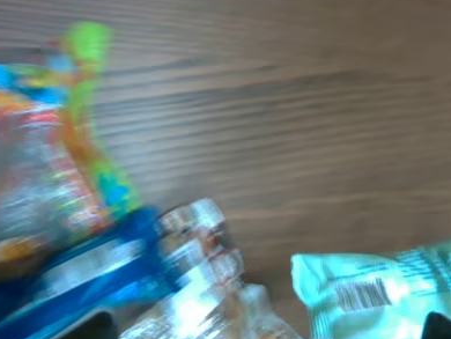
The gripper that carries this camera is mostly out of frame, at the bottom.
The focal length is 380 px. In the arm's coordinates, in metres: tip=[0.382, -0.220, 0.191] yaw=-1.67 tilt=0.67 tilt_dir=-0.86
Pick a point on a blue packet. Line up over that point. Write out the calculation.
Blue packet: at (135, 281)
Going straight down, the gripper lands at: (141, 258)
Gap right in the image ≈ -0.003 m
Gap up in the image ≈ -0.014 m
Image right, in the arm's axes = (cos(yaw), sin(yaw)) = (cos(-1.67), sin(-1.67)) = (-0.099, -0.995)
Image up, in the arm's axes = (-sin(yaw), cos(yaw)) = (0.995, -0.099)
Move = gap right · image right + gap up · image up = -0.003 · (-0.099, -0.995) + (-0.014) · (0.995, -0.099) = (-0.014, 0.004) m
New position = tip + move = (0.382, -0.220) + (-0.014, 0.004) = (0.368, -0.216) m
Distance to move = √((-0.014)² + 0.004²) = 0.015 m
Lined up to begin with (within 0.02 m)? 0.015 < 0.02, so yes
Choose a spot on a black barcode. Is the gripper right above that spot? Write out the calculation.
Black barcode: at (361, 294)
Going straight down, the gripper lands at: (141, 258)
Gap right in the image ≈ 0.076 m
Gap up in the image ≈ -0.007 m
Image right, in the arm's axes = (cos(yaw), sin(yaw)) = (cos(-1.67), sin(-1.67)) = (-0.099, -0.995)
Image up, in the arm's axes = (-sin(yaw), cos(yaw)) = (0.995, -0.099)
Move = gap right · image right + gap up · image up = 0.076 · (-0.099, -0.995) + (-0.007) · (0.995, -0.099) = (-0.014, -0.075) m
New position = tip + move = (0.382, -0.220) + (-0.014, -0.075) = (0.368, -0.295) m
Distance to move = √((-0.014)² + (-0.075)²) = 0.076 m
Lined up (within 0.02 m)? 0.076 ≥ 0.02, so no
